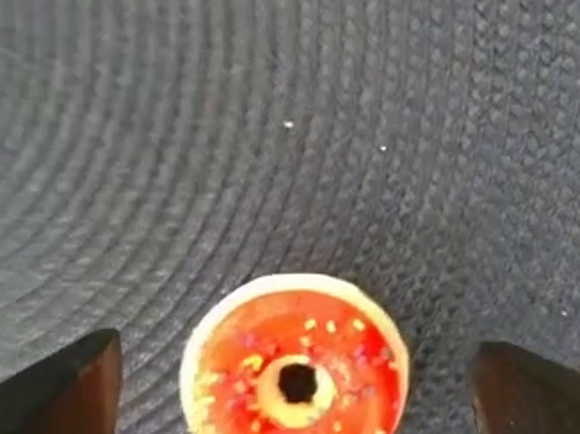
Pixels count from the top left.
If the gripper moves 1.4 inches in the direction it points, is it still short of the red-frosted sprinkled donut, or not?
No.

